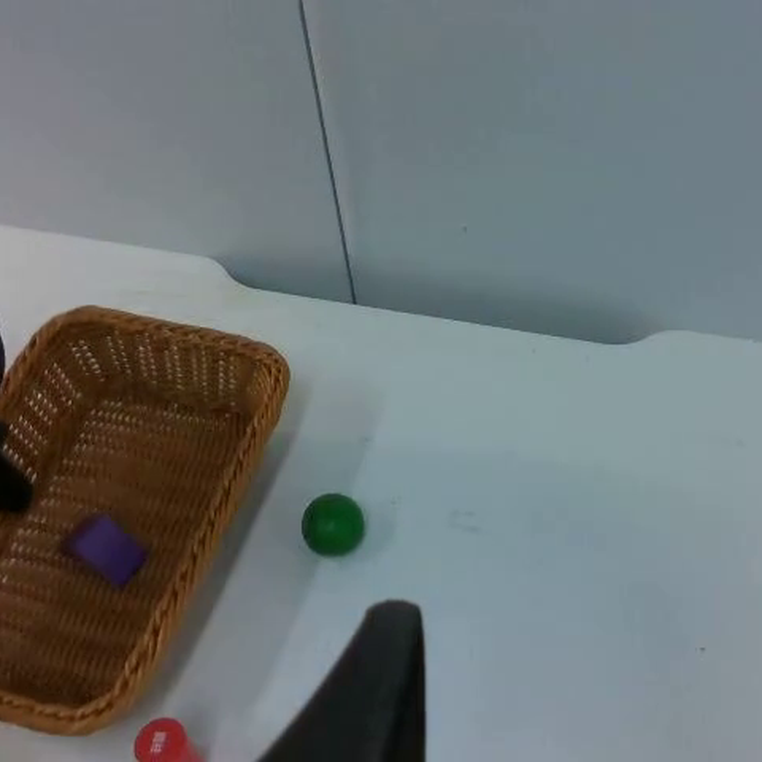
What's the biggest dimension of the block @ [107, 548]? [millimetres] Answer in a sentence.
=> The real-world length of the block @ [107, 548] comes to approximately 50 mm.
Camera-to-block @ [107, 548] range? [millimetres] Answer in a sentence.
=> Along the camera's viewing axis, the block @ [107, 548] is 659 mm out.
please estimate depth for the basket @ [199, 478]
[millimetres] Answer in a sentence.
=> The camera's distance to the basket @ [199, 478] comes out to 731 mm.
